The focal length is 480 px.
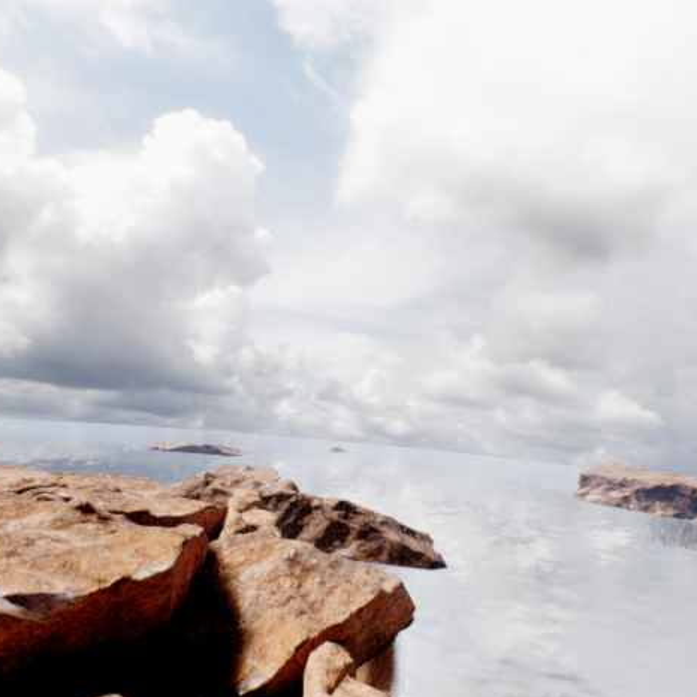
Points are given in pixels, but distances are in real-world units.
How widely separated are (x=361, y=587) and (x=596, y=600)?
155 ft

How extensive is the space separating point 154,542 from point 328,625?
18.7 metres

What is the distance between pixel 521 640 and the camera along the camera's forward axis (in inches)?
2260

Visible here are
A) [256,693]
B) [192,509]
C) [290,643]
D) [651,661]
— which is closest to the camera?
[256,693]

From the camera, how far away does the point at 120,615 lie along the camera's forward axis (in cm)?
3664

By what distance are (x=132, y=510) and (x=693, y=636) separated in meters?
80.0

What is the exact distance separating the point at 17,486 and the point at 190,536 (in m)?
41.7

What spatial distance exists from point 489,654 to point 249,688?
30.1 meters

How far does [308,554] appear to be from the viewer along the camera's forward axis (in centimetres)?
5720

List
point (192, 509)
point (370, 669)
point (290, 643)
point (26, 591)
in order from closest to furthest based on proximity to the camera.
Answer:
point (26, 591) < point (290, 643) < point (370, 669) < point (192, 509)

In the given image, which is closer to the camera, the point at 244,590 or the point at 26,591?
the point at 26,591

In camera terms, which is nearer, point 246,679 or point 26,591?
point 26,591

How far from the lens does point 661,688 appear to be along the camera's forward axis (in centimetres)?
4976

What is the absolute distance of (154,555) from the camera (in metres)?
41.8

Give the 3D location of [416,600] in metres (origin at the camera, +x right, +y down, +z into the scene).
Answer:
(9.63, 37.24, 66.83)

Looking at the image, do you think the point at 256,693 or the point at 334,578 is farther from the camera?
the point at 334,578

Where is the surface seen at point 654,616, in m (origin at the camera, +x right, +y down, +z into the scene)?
(45.39, 40.97, 71.33)

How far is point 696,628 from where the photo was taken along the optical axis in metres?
68.4

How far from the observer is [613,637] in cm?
6173

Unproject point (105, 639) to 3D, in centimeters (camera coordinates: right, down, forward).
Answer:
(-2049, 2473, 3639)

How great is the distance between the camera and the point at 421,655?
50.5 m

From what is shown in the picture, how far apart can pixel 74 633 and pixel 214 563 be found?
27675 mm

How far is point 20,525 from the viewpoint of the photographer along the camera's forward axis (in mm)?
49609
